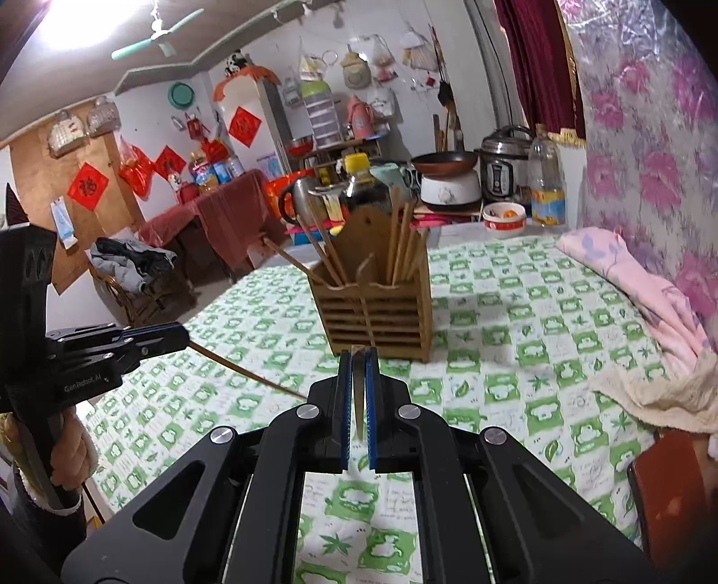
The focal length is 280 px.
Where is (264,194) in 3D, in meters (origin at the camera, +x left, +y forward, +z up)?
(0.810, 2.172, 0.797)

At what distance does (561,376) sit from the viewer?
0.252 m

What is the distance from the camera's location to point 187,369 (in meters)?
0.434

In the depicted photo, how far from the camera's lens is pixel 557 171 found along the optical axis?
548mm

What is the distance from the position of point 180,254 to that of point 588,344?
2.674 meters

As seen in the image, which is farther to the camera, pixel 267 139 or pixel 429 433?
pixel 267 139

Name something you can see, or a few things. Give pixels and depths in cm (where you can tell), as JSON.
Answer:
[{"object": "wooden slatted holder", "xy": [377, 310], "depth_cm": 33.9}, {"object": "beige towel", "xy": [651, 395]}, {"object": "pink cloth", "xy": [637, 288]}, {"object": "chopstick", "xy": [247, 373]}]

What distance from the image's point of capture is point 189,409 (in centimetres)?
33.7

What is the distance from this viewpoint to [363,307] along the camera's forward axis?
1.121ft

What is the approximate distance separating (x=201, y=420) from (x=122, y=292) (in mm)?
1799

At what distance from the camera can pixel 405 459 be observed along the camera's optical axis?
0.064 m

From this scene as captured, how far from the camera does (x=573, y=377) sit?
0.242m

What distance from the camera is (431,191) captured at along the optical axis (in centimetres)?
89.5

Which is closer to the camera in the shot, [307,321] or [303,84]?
[307,321]

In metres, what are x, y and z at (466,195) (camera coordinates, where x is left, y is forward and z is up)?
(-0.358, 0.843, 0.310)

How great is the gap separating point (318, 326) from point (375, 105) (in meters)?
2.192

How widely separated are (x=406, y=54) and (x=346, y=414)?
258.4 cm

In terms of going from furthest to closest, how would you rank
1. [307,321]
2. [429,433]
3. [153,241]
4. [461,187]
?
[153,241], [461,187], [307,321], [429,433]
